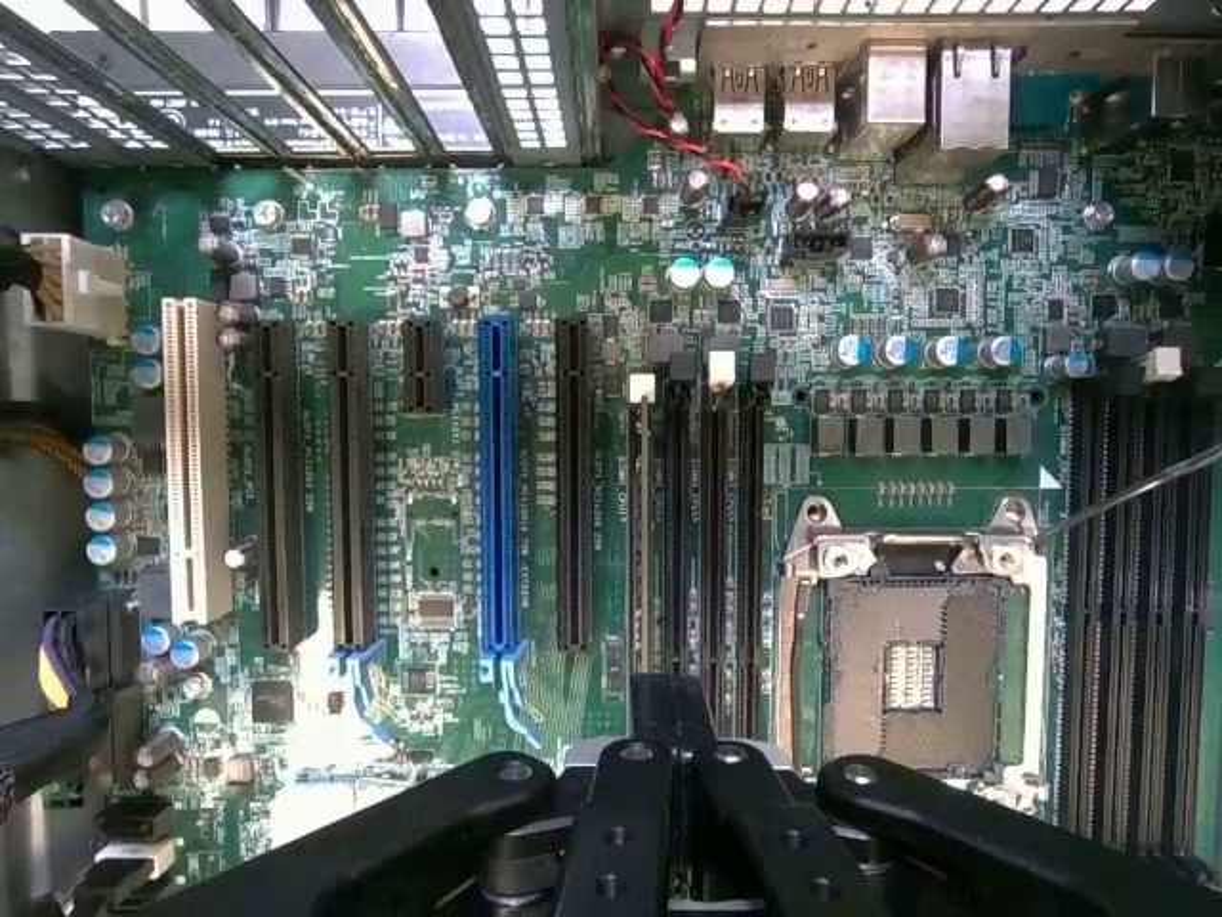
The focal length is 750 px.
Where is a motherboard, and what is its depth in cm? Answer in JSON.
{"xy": [493, 444], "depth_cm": 20.3}
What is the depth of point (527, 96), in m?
0.161
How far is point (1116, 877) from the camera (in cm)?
7.9
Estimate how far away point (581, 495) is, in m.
0.207
